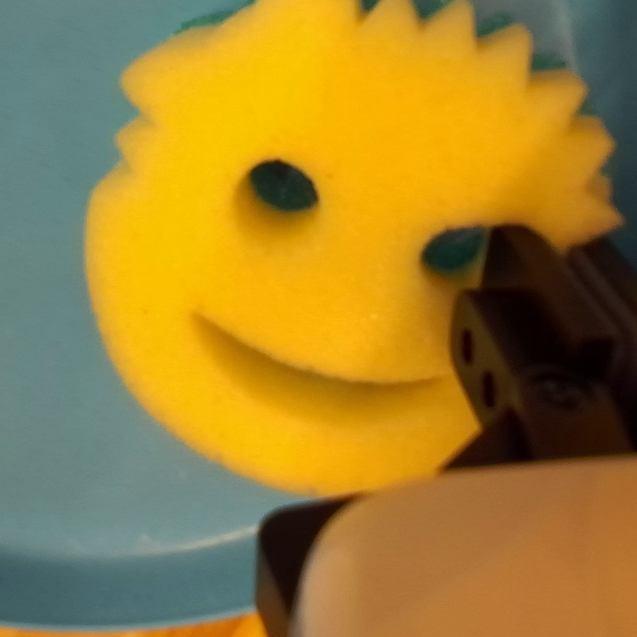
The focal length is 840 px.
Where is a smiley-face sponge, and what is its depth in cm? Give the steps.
Position in the image: (349, 133)
Edges: (175, 434), (469, 5)
Apparent size = sqrt((469 - 175)^2 + (434 - 5)^2) = 520 px
Physical size ≈ 9.9 cm
Distance = focal length * physical size / apparent size = 840 * 9.9 / 520 = 16.0 cm
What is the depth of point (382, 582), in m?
0.070
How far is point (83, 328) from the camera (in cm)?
21.4
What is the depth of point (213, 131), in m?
0.151
